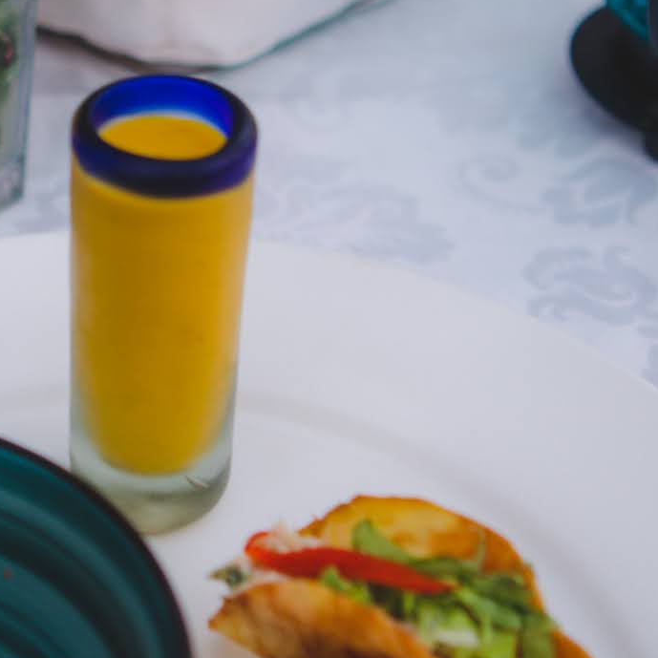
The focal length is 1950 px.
i need the depth for the shot glass of orange liquid seen at (158,290)
40 centimetres.
Along the viewing direction, how far away is point (469,360)?
46 centimetres.
Point (46,419) — depth?
45 centimetres.
Estimate depth: point (48,612).
38 centimetres.
